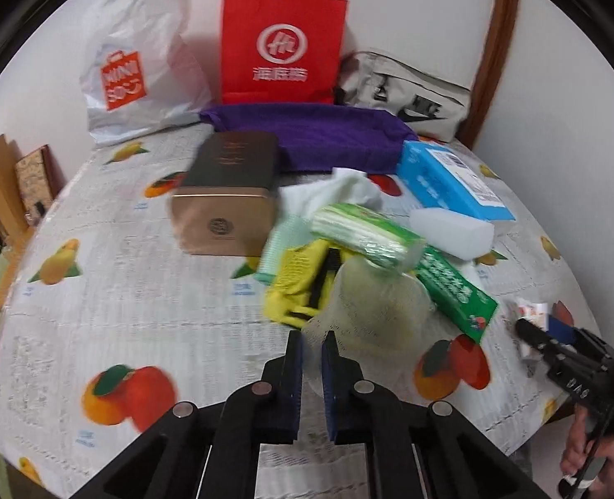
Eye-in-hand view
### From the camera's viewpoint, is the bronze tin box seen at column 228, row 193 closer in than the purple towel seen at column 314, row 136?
Yep.

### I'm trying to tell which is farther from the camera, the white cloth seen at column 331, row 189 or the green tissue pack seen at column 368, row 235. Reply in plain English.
Measured from the camera, the farther of the white cloth seen at column 331, row 189 and the green tissue pack seen at column 368, row 235 is the white cloth.

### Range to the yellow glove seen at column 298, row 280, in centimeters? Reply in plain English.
The camera is separated from the yellow glove seen at column 298, row 280 by 16.0 cm.

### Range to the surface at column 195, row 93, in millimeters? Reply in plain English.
Measured from the camera, the surface at column 195, row 93 is 368 mm away.

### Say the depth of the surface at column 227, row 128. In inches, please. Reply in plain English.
The depth of the surface at column 227, row 128 is 14.7 in.

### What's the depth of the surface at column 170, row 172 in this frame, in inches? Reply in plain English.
In this image, the depth of the surface at column 170, row 172 is roughly 11.3 in.

